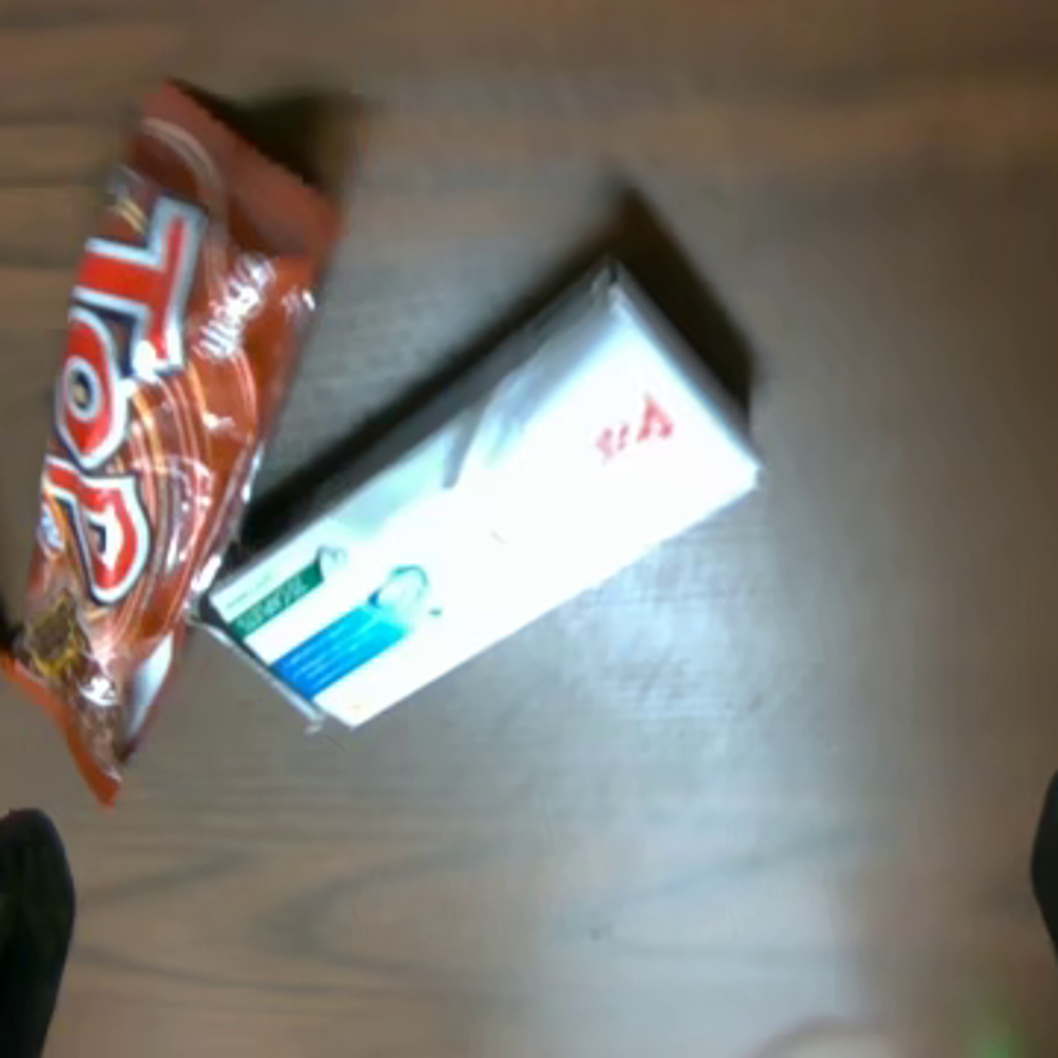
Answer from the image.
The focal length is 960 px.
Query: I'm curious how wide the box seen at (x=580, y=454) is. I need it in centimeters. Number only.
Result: 5
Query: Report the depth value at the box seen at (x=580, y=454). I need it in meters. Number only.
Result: 0.19
